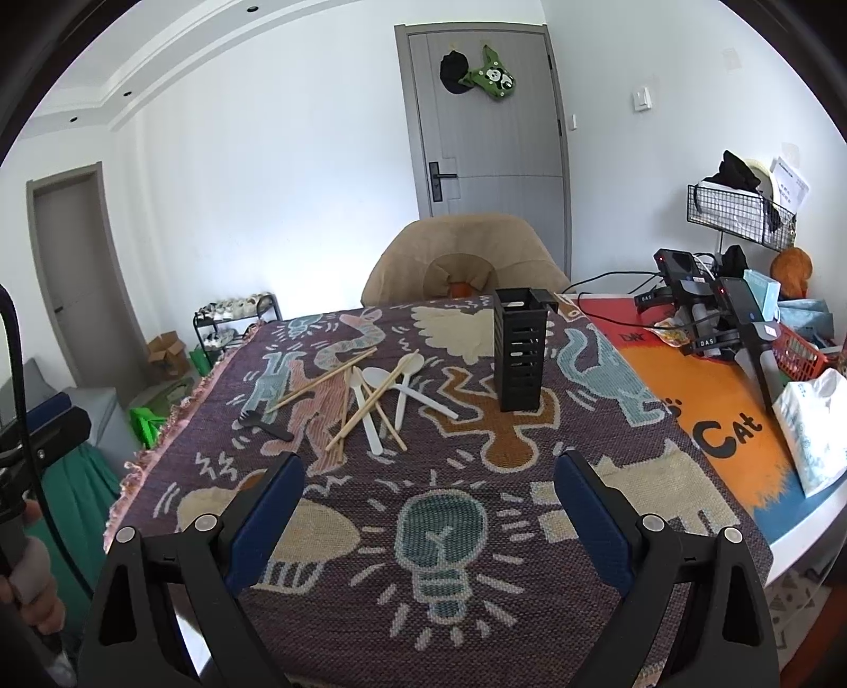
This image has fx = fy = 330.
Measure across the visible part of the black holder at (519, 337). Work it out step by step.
Physical size ≈ 14.3 cm
Edges: (522, 411), (526, 288)
Size in the image = √((526 - 522)² + (411 - 288)²) = 123 px
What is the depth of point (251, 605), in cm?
18.2
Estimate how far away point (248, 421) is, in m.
0.393
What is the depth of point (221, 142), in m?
1.406
